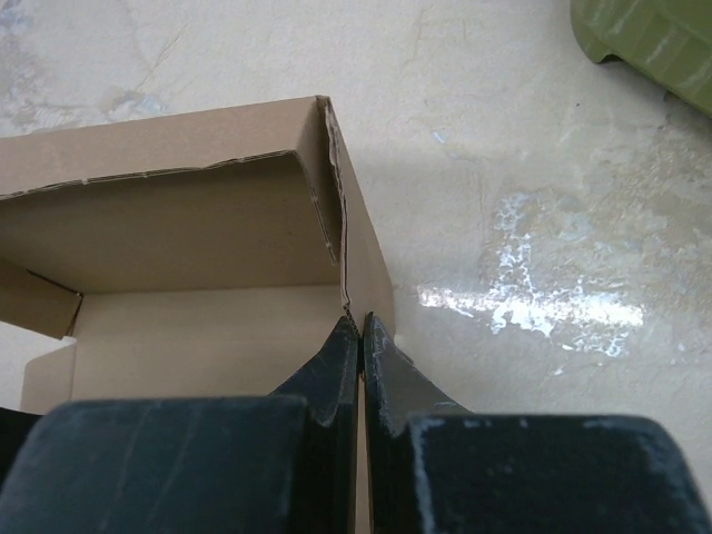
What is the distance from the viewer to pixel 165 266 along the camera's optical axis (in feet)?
0.74

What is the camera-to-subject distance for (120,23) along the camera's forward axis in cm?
31.0

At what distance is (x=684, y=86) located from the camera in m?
0.19

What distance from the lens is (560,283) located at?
0.720 ft

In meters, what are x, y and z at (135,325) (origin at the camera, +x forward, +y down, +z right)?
(0.260, 0.031, -0.137)

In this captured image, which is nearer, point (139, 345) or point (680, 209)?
point (680, 209)

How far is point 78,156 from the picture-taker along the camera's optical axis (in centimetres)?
14.7

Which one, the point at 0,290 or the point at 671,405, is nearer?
the point at 671,405

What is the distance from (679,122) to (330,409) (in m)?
0.24

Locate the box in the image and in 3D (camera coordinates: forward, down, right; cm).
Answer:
[189,234], at (19.4, -1.8, -7.8)

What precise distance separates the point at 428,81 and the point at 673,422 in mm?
216

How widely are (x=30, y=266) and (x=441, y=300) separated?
8.73 inches

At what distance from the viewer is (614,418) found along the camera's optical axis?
0.03m

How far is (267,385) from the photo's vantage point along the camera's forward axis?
0.24 metres

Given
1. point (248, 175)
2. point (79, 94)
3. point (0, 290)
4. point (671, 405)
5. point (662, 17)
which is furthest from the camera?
point (79, 94)

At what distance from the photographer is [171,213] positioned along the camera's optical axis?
0.584 feet

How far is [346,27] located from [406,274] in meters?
0.16

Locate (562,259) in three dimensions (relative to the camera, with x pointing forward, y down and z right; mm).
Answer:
(221, -7, 100)
